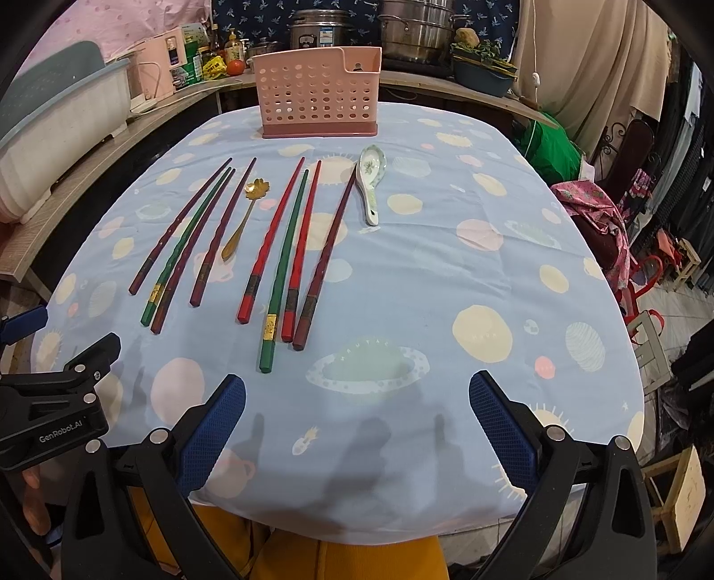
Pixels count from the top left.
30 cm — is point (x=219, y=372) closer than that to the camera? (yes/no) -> Yes.
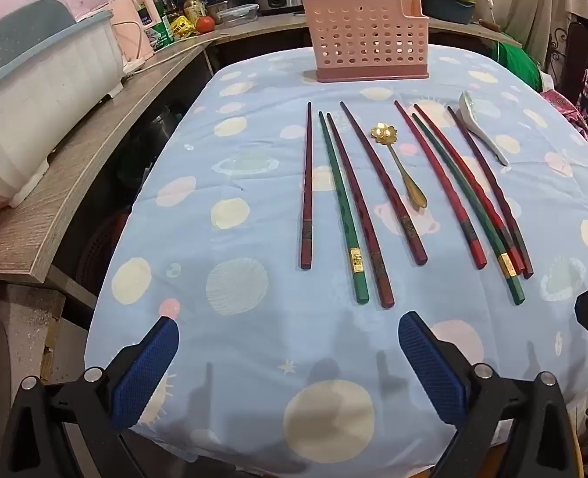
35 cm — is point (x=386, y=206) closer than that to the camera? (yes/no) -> Yes.
